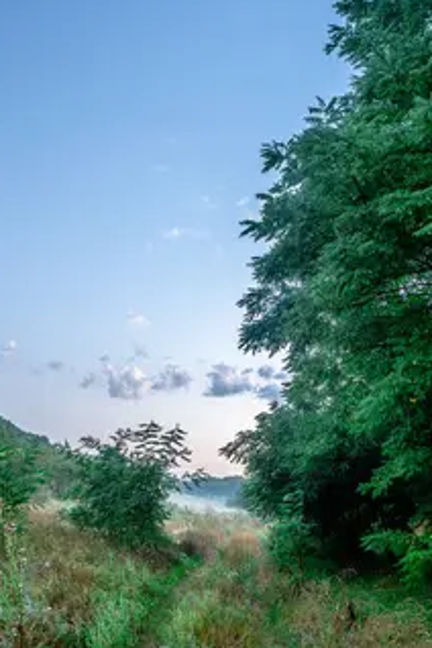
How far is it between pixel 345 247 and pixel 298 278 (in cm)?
642

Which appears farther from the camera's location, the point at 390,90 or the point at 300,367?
the point at 300,367

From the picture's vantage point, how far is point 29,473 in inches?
410

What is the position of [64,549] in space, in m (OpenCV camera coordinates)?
(-3.21, 4.87, 10.24)

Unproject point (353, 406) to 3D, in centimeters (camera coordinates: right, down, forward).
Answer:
(253, 154, 866)

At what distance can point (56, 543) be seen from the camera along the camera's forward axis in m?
10.5

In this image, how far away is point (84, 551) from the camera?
34.5 feet

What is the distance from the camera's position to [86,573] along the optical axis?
8.40 meters

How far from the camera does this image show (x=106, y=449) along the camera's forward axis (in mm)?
15443

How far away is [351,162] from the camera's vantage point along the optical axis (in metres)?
6.61

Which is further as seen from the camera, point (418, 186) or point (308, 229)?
point (308, 229)

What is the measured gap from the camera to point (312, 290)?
300 inches

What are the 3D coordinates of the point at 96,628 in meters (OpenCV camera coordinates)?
(-1.49, 3.87, 5.90)

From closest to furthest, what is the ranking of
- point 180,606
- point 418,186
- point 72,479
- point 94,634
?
1. point 94,634
2. point 418,186
3. point 180,606
4. point 72,479

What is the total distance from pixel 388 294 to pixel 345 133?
86.6 inches

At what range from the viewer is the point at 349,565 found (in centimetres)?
1081

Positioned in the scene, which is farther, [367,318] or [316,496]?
[316,496]

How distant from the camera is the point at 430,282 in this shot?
7.28m

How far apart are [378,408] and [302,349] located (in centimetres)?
494

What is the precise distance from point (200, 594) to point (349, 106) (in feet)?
33.5

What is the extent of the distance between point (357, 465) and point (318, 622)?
12.9ft

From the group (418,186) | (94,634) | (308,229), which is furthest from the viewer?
(308,229)

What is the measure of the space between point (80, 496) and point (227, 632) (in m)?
8.95
